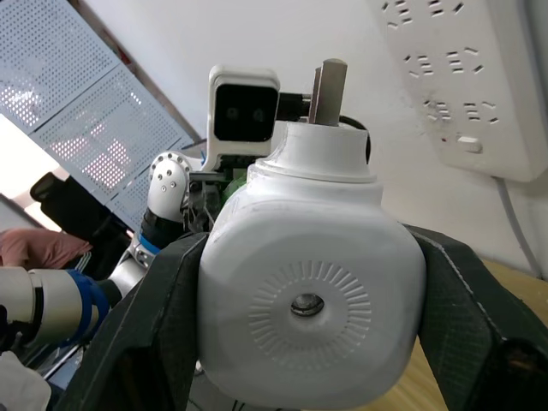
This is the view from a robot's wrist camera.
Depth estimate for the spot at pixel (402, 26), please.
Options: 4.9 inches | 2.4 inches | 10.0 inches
10.0 inches
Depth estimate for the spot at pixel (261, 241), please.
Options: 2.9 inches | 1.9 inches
2.9 inches
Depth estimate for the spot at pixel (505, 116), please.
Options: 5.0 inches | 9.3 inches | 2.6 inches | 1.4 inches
9.3 inches
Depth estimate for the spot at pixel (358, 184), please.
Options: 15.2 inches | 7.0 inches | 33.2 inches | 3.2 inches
3.2 inches
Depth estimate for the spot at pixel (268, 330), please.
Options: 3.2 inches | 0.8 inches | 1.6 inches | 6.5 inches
3.2 inches
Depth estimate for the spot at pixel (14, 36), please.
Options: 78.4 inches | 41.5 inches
41.5 inches
